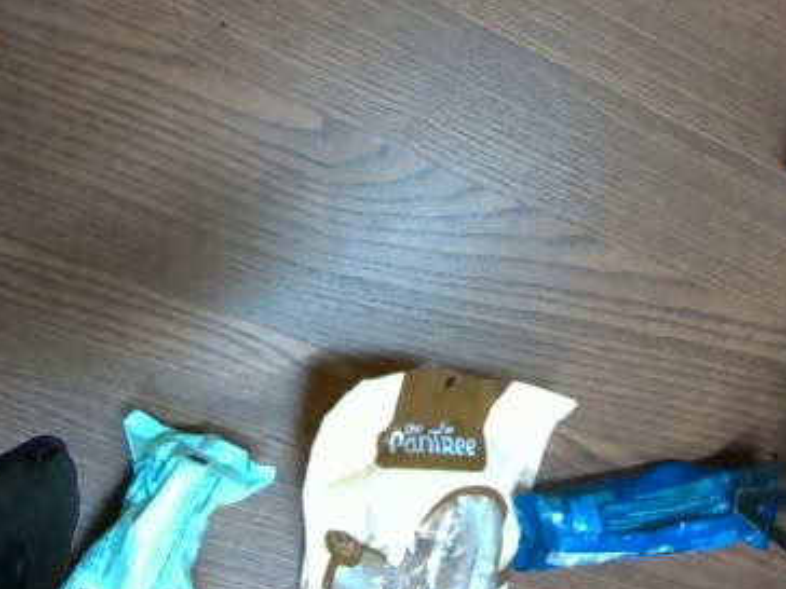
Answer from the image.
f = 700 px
Query: Which sideways error, right or left from the camera's view, does the blue packet seen at (655, 512) have when the gripper is the reference?
Result: Right
Query: If the green packet seen at (199, 475) slides right in the image, does the sideways gap between it and the blue packet seen at (655, 512) get smaller?
Result: Yes
Query: Would shifting the gripper to the left, as the camera sees it, shrink its sideways misalignment with the green packet seen at (199, 475)?
Result: Yes
